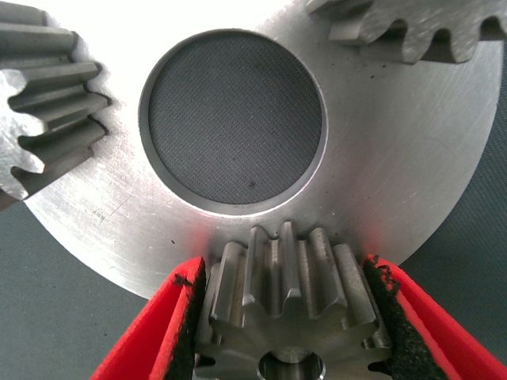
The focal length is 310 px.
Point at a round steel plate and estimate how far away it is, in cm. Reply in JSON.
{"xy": [405, 128], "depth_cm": 8.2}
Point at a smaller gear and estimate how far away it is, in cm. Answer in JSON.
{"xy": [398, 31], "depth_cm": 5.1}
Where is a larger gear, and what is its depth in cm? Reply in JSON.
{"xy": [289, 309], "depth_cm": 6.8}
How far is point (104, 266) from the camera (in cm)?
10.3
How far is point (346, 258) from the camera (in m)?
0.09
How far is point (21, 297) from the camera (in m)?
0.12
